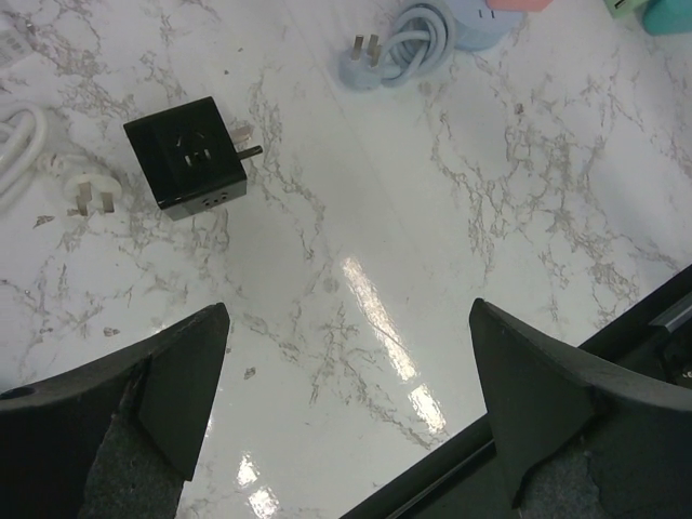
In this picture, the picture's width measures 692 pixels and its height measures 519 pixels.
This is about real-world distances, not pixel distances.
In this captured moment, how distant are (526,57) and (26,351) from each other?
1.594ft

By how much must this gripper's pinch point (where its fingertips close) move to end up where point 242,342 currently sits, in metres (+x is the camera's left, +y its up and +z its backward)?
(0.083, -0.044, -0.178)

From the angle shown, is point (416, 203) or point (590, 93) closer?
point (416, 203)

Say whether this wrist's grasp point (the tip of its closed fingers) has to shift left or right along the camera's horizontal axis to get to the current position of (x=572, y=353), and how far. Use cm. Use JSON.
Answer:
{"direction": "right", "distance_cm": 5.3}

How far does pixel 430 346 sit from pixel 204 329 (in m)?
0.269

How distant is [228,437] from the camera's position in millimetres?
321

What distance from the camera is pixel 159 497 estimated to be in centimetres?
9.8

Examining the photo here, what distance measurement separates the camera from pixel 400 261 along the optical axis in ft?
1.191

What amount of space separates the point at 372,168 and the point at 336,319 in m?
0.131

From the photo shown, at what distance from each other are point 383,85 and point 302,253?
16.3 cm

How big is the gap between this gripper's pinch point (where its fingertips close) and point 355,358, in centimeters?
20.9

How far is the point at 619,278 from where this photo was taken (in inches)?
16.55

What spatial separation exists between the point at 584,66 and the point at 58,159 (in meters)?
0.472

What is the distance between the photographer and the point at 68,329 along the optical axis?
29.8 centimetres

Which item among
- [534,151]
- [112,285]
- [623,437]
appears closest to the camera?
[623,437]

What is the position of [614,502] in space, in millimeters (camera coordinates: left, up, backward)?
(-44, -41, -71)

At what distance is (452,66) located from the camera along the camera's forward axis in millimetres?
386

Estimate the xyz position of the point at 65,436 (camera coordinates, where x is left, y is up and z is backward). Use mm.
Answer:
(46, -28, -67)

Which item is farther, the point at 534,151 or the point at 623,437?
the point at 534,151

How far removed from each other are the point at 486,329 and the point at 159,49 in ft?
1.073

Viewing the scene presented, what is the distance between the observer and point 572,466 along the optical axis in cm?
8.0

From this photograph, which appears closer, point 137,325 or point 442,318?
point 137,325

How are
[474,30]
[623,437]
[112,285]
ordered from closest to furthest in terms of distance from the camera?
1. [623,437]
2. [112,285]
3. [474,30]

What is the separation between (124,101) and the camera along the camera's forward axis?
1.035 ft

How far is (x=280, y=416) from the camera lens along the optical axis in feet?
1.088

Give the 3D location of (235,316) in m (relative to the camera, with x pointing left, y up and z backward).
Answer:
(0.090, -0.043, -0.327)

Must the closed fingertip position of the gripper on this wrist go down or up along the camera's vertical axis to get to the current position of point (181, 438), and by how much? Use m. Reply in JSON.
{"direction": "down", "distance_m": 0.028}
